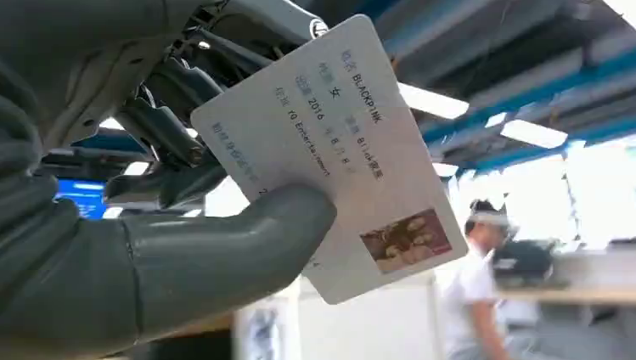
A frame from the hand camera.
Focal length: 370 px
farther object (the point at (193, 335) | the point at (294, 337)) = the point at (193, 335)
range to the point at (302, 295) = 0.346 m
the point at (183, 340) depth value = 0.866 m
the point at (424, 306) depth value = 0.430 m
